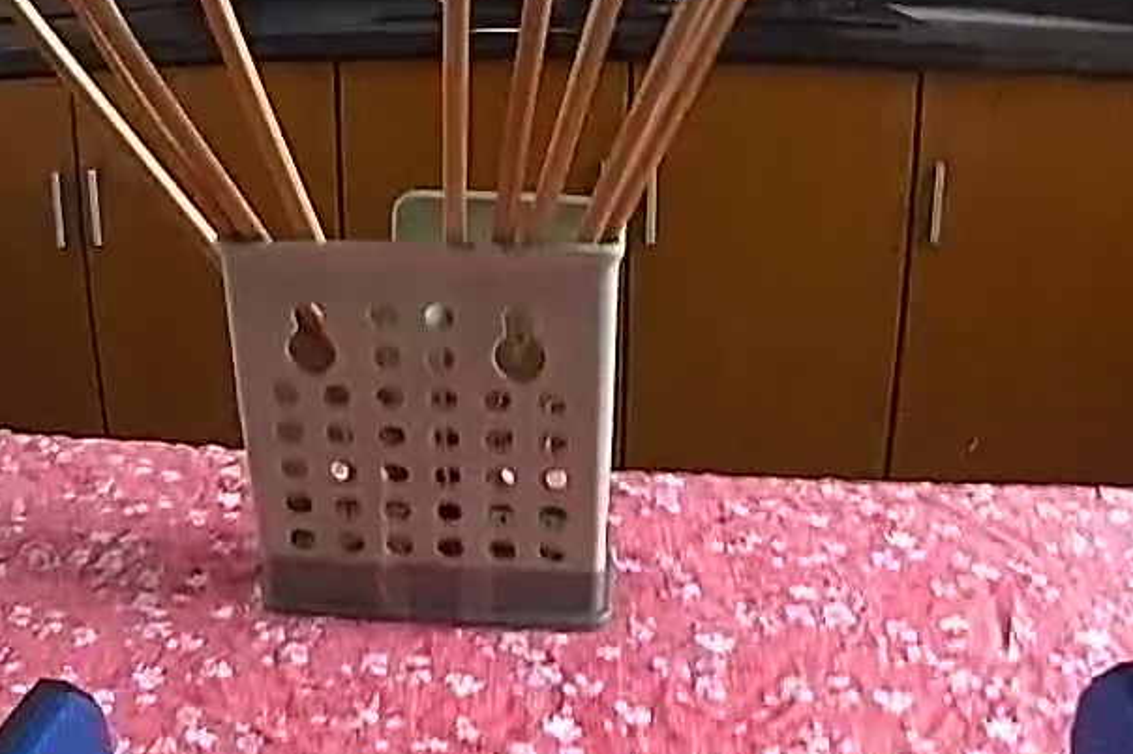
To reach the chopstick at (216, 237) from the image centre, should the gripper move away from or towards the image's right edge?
away from
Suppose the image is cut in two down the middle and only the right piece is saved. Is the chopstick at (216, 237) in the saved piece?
no
